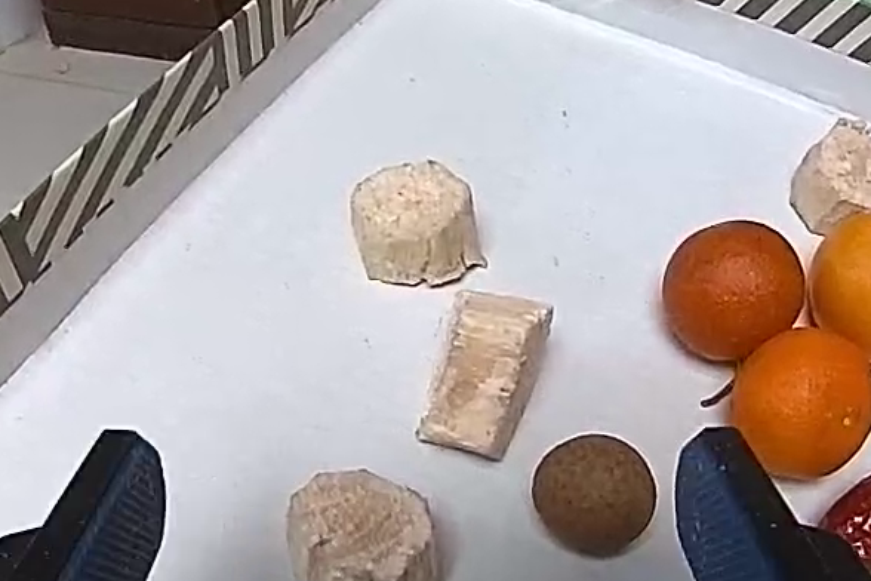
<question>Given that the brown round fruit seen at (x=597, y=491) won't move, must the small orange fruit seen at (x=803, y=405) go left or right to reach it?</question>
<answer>left</answer>
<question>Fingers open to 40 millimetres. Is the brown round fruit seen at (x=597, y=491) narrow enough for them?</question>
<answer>yes</answer>
